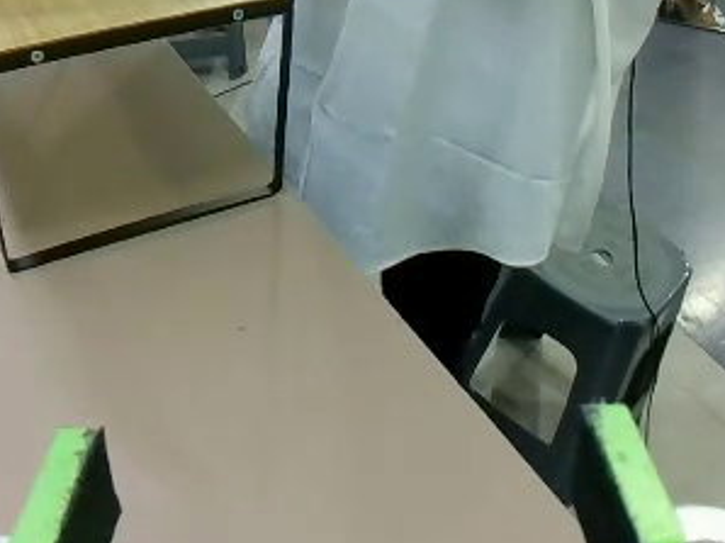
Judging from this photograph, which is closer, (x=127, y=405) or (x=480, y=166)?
(x=127, y=405)

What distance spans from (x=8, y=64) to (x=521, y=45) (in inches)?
14.57

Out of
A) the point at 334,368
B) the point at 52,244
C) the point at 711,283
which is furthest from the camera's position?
the point at 711,283

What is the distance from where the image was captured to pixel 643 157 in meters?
2.27

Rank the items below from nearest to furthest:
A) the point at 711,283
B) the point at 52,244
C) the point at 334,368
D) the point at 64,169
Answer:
the point at 334,368 → the point at 52,244 → the point at 64,169 → the point at 711,283

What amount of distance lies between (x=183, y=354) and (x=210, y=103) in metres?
0.28

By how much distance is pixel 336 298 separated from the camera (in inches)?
22.68

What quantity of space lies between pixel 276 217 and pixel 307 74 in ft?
0.65

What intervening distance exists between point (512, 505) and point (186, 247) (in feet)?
0.92

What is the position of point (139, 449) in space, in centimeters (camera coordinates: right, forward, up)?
(-12.2, 47.1, -10.0)

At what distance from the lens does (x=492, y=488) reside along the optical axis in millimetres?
480

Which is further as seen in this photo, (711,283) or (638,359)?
(711,283)

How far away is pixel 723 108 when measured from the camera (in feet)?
8.29

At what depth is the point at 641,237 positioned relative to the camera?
1.38 metres

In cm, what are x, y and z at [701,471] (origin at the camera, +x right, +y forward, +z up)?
(63.2, 153.4, -37.9)

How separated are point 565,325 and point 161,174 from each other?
31.63 inches

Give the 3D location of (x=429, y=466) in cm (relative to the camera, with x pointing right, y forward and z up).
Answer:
(3.8, 48.6, -11.0)

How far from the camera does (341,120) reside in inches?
29.37

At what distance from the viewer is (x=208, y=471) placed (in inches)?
18.36

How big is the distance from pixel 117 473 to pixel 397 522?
152 mm

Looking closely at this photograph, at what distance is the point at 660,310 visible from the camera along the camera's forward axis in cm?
127.1

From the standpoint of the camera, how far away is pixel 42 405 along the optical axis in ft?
1.57

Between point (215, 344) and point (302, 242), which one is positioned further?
point (302, 242)
